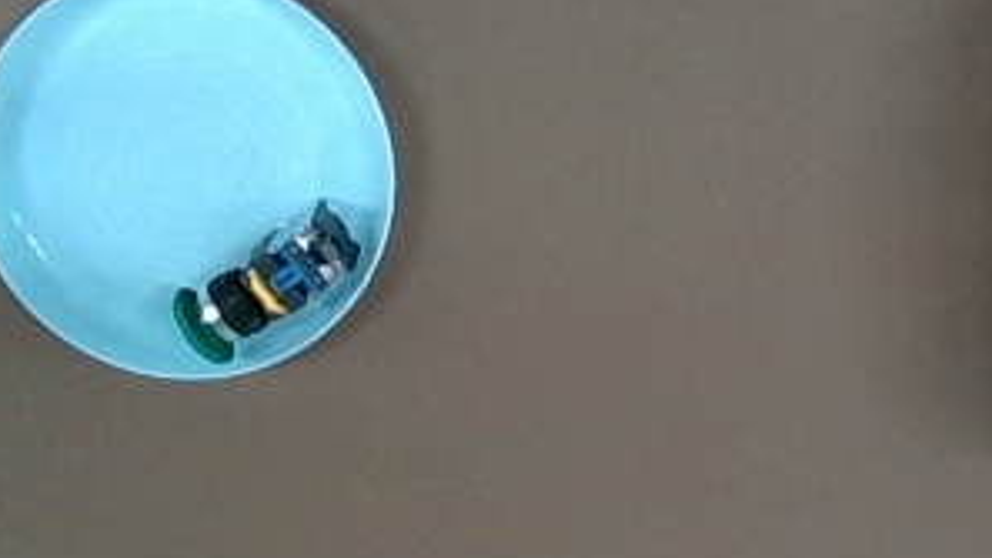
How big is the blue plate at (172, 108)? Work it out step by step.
Physical span: about 18.3 cm
Edges: (28, 18), (333, 323)
Span in pixels = sqrt((333 - 28)^2 + (323 - 18)^2) = 431 px
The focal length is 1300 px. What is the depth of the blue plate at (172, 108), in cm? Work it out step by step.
Distance = focal length * physical span / span in pixels = 1300 * 18.3 / 431 = 55.2 cm
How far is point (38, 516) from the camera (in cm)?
60.4
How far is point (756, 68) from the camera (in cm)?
56.1
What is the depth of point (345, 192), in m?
0.571
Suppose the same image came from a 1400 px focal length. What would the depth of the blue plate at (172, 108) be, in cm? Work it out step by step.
Distance = focal length * physical span / span in pixels = 1400 * 18.3 / 431 = 59.4 cm
